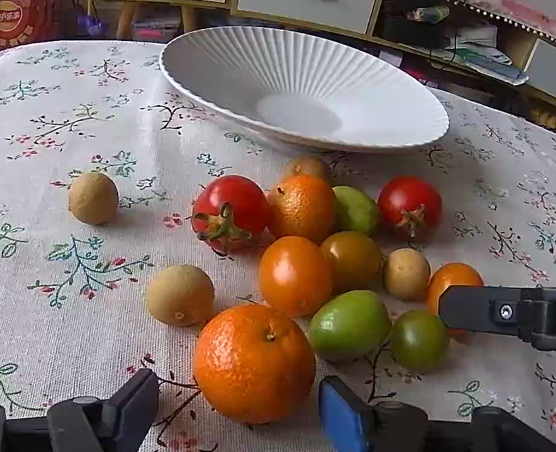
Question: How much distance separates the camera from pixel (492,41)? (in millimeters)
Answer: It's 1199 mm away.

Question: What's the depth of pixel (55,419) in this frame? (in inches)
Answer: Pixel (55,419) sits about 3 in away.

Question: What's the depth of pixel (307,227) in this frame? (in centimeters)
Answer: The depth is 21 cm.

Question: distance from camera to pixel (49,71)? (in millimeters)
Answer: Looks like 341 mm.

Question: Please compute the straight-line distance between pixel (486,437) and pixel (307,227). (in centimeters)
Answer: Best guess: 14 cm.

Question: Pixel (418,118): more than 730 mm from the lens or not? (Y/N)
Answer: N

